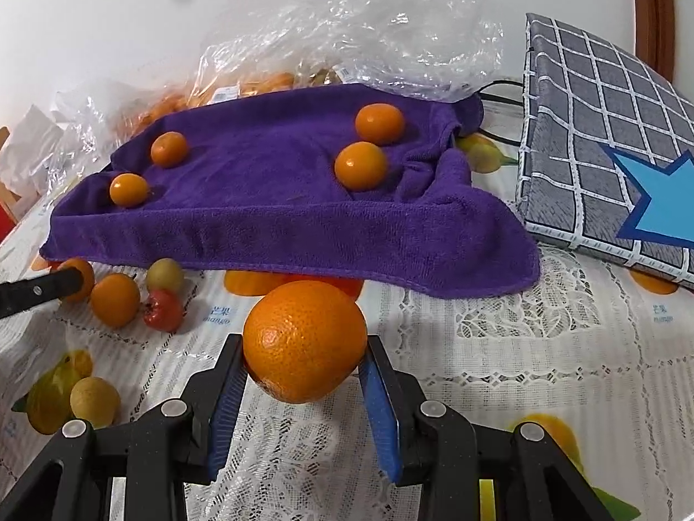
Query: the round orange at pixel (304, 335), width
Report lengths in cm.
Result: 4.0 cm
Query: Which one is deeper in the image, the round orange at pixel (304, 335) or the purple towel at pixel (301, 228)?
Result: The purple towel
